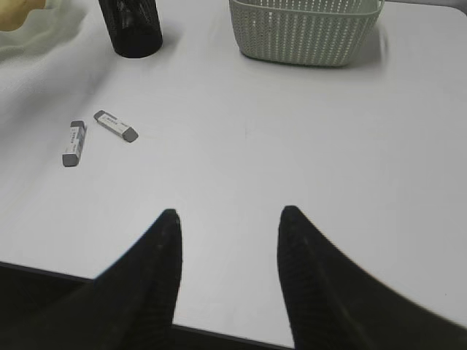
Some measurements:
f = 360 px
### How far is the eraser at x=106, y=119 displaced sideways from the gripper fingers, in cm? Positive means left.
14.8

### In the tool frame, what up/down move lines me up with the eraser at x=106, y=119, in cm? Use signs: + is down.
6.3

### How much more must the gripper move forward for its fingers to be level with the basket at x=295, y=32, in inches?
15.1

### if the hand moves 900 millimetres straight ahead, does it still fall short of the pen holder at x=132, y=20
no

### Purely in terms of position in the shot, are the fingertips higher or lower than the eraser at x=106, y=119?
lower

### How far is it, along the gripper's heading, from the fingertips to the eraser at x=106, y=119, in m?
0.328

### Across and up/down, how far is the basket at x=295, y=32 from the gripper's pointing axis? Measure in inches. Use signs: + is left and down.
(-3.5, -1.3)

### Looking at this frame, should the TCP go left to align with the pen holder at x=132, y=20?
yes

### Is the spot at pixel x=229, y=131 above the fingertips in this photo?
yes

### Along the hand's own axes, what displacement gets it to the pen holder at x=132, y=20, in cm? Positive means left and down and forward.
(12.5, -4.6, 42.5)

